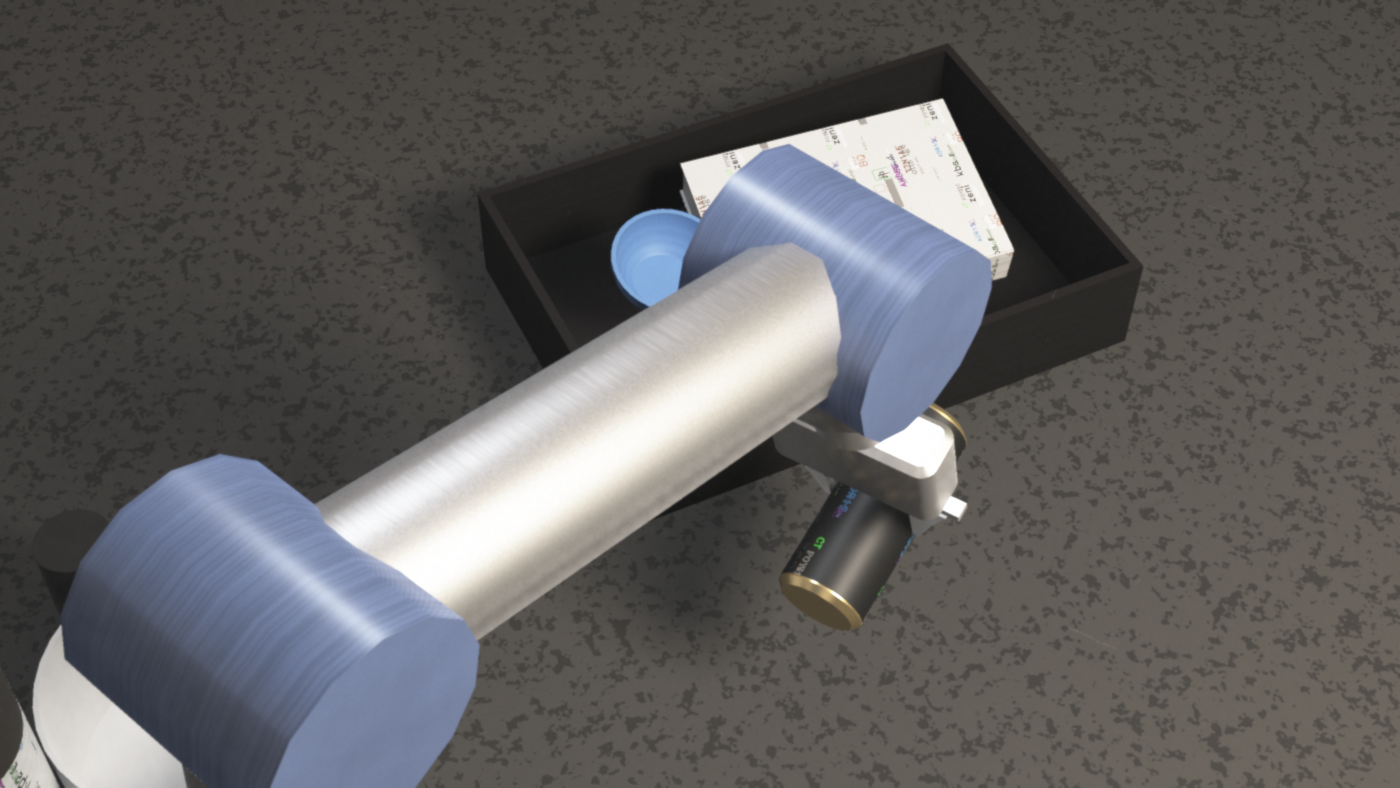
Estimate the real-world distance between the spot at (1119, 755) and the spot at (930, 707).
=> 0.11 m
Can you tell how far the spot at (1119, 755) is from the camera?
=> 1.16 m
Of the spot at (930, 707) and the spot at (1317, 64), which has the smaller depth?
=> the spot at (930, 707)
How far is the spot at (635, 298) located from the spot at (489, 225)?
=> 0.13 m
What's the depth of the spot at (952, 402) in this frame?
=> 1.34 m
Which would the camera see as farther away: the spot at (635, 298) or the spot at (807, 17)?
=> the spot at (807, 17)
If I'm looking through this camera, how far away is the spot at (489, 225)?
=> 1.37 m
